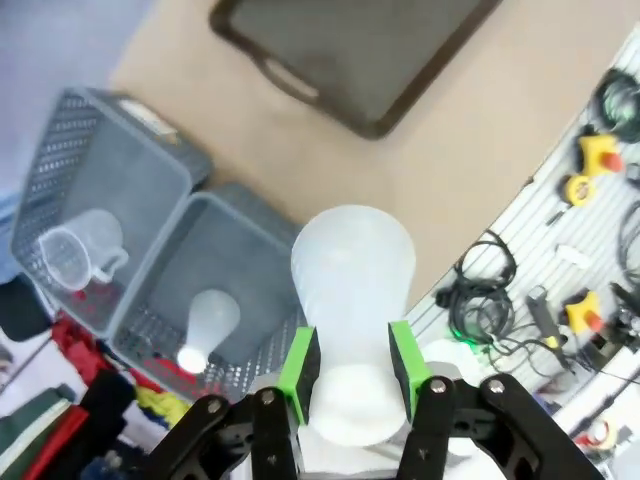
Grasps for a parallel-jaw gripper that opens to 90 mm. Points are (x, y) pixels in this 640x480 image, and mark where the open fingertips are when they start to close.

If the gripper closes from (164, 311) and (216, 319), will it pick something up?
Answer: No

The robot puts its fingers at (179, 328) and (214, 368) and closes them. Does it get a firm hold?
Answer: Yes

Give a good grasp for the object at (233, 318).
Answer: [[175, 328], [222, 364]]

